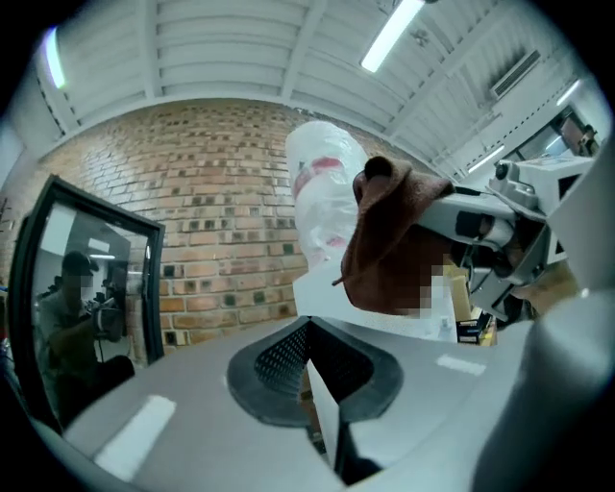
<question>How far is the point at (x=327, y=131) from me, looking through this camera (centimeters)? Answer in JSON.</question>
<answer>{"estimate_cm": 36.1}</answer>
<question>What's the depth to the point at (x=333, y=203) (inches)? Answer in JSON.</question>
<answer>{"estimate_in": 11.3}</answer>
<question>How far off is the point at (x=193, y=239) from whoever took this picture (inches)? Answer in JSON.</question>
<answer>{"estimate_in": 19.0}</answer>
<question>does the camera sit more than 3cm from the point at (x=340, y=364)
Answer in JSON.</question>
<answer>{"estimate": true}</answer>
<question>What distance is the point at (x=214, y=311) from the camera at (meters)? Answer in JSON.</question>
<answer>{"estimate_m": 0.431}</answer>
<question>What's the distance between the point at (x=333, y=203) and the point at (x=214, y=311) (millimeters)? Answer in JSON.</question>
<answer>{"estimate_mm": 512}</answer>
